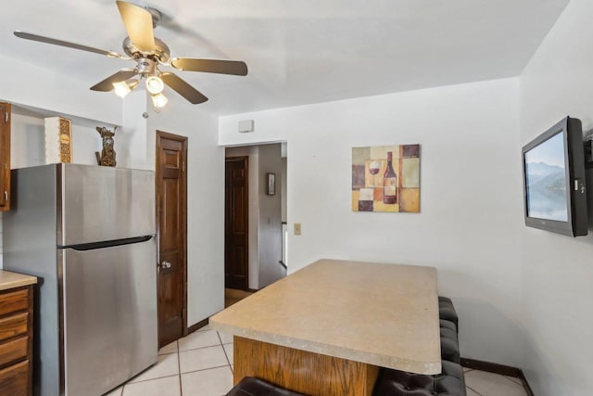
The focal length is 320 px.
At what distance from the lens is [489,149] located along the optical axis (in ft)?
8.58

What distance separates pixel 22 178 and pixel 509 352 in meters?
3.88

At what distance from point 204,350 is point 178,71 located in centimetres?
247

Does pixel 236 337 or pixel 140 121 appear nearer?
pixel 236 337

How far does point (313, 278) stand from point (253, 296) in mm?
536

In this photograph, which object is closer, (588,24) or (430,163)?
(588,24)

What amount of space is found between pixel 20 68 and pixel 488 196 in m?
3.65

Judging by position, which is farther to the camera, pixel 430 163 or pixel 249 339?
pixel 430 163

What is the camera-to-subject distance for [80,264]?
2162 millimetres

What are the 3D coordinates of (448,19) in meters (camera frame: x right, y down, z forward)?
(0.82, -0.96, 1.74)

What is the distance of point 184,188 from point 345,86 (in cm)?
189

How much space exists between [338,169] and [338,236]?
0.67m

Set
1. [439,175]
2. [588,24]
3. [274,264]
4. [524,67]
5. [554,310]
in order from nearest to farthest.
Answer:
[588,24] < [554,310] < [524,67] < [439,175] < [274,264]

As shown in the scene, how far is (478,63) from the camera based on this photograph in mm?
2299

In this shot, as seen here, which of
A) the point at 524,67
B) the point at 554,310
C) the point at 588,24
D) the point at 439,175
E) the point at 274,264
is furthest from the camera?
the point at 274,264

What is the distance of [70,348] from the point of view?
211 centimetres

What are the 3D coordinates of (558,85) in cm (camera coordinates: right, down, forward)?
(140, -60, 172)

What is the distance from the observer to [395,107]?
2941 millimetres

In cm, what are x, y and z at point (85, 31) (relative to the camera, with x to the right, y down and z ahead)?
(-121, -95, 184)

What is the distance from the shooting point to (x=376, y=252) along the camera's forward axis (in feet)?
9.80

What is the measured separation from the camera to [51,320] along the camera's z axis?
2.11 m

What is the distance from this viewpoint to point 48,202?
2117 millimetres

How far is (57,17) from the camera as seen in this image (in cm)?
170
